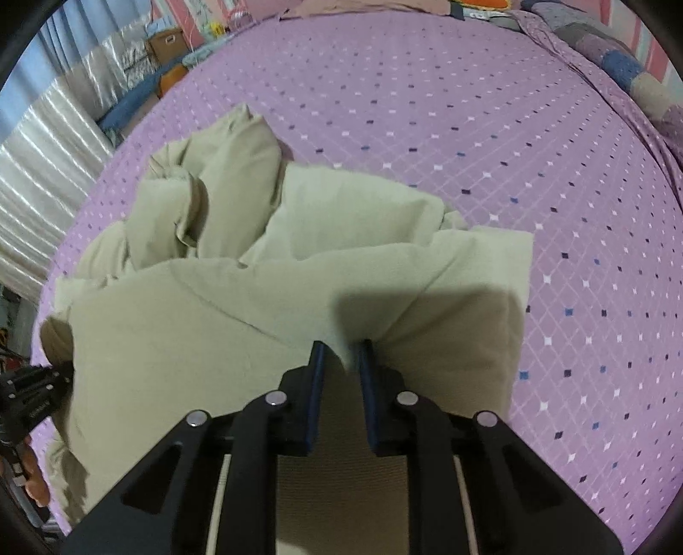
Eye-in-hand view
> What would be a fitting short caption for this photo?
Gripper above beige cloth on a bed
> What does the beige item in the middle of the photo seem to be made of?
It seems to be made of soft fabric.
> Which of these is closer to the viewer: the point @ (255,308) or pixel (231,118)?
The point @ (255,308) is closest.
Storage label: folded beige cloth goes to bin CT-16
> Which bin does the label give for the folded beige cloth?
The label gives bin CT-16.
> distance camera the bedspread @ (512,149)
Looks like 0.225 meters.
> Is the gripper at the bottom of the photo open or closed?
Slightly open
